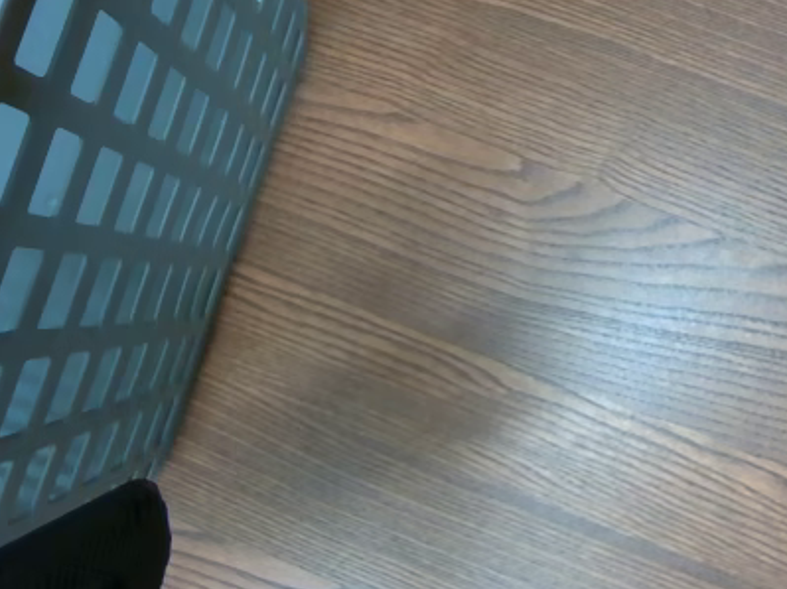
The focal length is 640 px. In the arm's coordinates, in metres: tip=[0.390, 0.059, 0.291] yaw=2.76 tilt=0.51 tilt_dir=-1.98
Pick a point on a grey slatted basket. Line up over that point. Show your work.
Grey slatted basket: pixel (70, 119)
Spot straight below the gripper: (482, 372)
Offset right in the image ≈ -0.120 m
Offset up in the image ≈ 0.087 m
Image right, in the arm's axes = (cos(yaw), sin(yaw)) = (cos(2.76), sin(2.76)) = (-0.928, 0.372)
Image up, in the arm's axes = (-sin(yaw), cos(yaw)) = (-0.372, -0.928)
Move = offset right · image right + offset up · image up = -0.120 · (-0.928, 0.372) + 0.087 · (-0.372, -0.928) = (0.079, -0.125) m
New position = tip + move = (0.390, 0.059) + (0.079, -0.125) = (0.469, -0.066) m
Distance to move = √(0.079² + (-0.125)²) = 0.148 m
Lined up already (within 0.02 m)? 0.148 ≥ 0.02, so no
